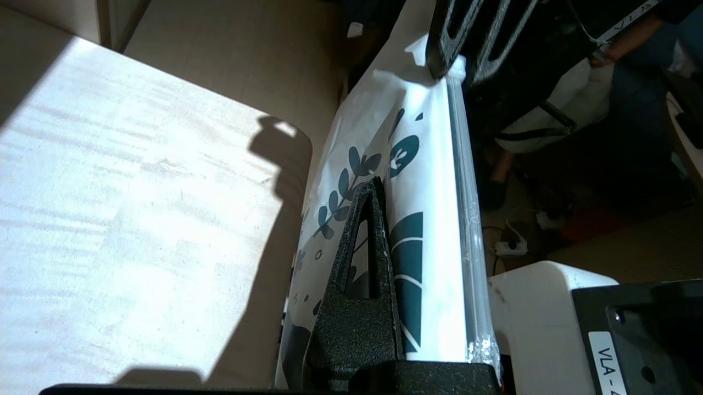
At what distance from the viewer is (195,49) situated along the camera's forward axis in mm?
1290

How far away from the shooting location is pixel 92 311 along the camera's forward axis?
0.205 meters

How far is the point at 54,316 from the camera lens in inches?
7.69

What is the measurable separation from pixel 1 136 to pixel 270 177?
6.74 inches

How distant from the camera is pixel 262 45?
1450mm

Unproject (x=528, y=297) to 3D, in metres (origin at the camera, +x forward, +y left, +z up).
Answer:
(0.240, -0.118, -0.064)

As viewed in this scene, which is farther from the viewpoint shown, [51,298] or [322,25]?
[322,25]

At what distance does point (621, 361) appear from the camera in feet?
0.620

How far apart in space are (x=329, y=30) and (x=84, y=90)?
1530 mm

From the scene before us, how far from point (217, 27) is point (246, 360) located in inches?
57.63

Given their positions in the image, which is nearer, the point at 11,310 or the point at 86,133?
the point at 11,310

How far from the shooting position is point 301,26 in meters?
1.574

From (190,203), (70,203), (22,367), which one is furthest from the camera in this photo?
(190,203)

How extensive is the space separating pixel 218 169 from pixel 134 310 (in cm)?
11.7

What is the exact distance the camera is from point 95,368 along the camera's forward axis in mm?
195

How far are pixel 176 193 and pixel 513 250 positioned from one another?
146.0 centimetres

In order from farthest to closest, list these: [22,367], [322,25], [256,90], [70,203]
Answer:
[322,25]
[256,90]
[70,203]
[22,367]

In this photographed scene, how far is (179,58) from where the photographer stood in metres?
1.240

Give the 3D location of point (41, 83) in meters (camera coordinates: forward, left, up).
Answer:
(0.244, 0.215, 0.083)

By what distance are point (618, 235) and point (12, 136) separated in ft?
5.355

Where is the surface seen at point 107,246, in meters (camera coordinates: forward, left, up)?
(0.223, 0.154, -0.027)

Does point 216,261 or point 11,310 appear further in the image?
point 216,261

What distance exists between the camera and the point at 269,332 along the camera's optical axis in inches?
9.89
